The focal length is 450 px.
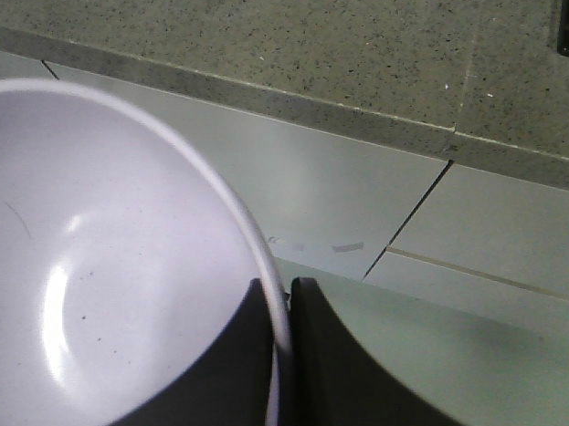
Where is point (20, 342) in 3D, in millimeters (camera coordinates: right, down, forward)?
(-92, 45, 162)

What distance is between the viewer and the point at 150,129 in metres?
0.127

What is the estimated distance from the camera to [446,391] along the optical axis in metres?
1.013

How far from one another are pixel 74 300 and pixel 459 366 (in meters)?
1.027

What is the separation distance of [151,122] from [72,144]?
0.035 m

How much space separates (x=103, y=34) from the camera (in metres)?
0.379

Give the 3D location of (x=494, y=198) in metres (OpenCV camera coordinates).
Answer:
(0.200, -0.014, 0.435)

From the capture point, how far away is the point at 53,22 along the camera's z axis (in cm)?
38.6

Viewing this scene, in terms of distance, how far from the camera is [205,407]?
65 millimetres

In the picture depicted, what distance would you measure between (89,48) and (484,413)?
1.031 meters

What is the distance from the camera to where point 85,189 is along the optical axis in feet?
0.502

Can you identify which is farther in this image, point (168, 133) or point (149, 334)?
point (149, 334)

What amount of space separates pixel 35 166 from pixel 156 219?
4.2cm

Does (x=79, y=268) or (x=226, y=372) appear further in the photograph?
(x=79, y=268)

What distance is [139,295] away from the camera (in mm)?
162

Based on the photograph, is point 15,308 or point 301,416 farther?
point 15,308

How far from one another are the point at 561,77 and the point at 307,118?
19.5cm

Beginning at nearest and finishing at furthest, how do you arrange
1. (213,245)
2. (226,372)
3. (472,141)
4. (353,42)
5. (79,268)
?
(226,372) < (213,245) < (79,268) < (472,141) < (353,42)

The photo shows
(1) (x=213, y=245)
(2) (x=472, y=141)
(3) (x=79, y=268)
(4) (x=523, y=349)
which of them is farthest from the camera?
(4) (x=523, y=349)

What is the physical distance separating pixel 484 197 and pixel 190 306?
0.366 m

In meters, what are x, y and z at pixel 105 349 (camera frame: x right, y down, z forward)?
(-0.063, 0.049, 0.164)

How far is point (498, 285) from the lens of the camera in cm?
74.6

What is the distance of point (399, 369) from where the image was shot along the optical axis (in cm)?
102.8
